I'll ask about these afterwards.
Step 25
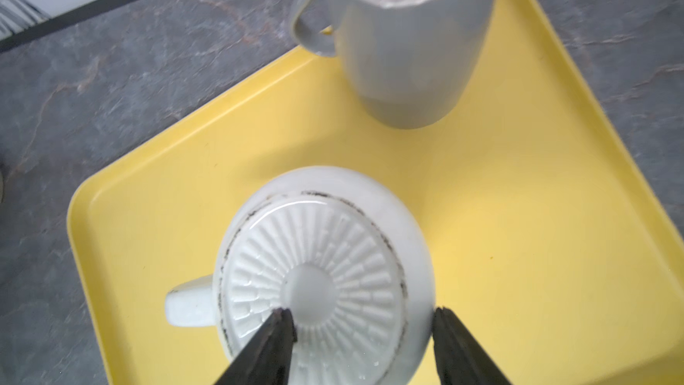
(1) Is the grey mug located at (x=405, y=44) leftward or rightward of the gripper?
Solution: right
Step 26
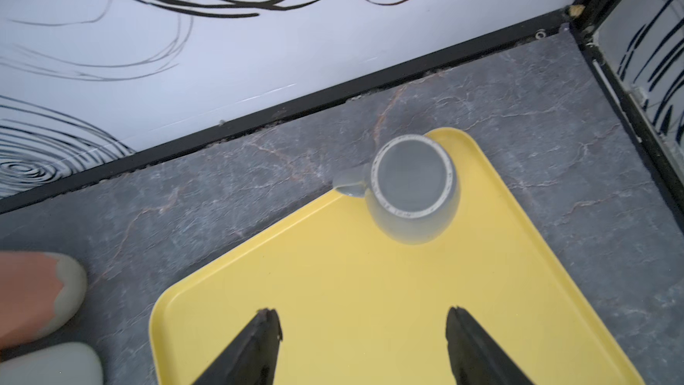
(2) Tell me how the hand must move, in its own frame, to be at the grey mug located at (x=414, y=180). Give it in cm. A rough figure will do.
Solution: right by 3 centimeters, then up by 1 centimeter, then forward by 8 centimeters
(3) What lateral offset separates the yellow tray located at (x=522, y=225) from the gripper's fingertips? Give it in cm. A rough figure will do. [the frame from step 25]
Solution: right by 10 centimeters
